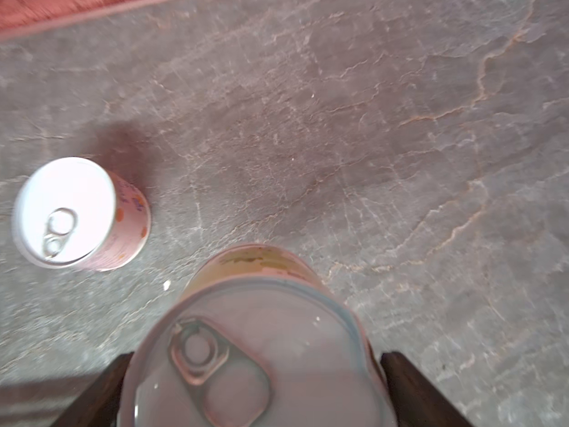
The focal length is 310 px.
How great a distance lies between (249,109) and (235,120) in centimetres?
1.7

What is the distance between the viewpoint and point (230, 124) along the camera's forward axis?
28.5cm

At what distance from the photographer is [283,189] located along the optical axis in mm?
273

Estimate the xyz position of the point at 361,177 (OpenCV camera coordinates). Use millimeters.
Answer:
(66, -30, 275)

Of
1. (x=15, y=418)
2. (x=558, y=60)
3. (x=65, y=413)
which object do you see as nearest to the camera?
(x=65, y=413)

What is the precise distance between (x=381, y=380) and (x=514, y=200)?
0.821 feet

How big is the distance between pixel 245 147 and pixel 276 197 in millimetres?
53

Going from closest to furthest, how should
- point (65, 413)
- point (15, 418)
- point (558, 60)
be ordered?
point (65, 413), point (15, 418), point (558, 60)

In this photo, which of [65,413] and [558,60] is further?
[558,60]

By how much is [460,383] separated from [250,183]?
0.215 metres

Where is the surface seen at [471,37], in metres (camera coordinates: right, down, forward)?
(0.176, -0.157, 0.301)

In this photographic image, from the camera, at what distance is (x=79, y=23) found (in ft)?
1.015

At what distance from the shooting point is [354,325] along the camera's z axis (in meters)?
0.087

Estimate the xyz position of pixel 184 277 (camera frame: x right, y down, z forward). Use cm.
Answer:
(-8.6, 5.1, 25.8)

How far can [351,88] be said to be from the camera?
29.1 cm

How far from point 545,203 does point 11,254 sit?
46.5cm

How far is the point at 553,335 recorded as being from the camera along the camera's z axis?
25.1 cm

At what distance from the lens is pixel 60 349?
0.246m

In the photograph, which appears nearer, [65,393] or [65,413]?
[65,413]

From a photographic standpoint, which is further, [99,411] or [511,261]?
[511,261]

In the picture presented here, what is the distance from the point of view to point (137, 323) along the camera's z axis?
0.823 ft

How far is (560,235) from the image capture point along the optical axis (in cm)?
26.5

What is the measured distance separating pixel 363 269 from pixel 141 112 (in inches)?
9.77
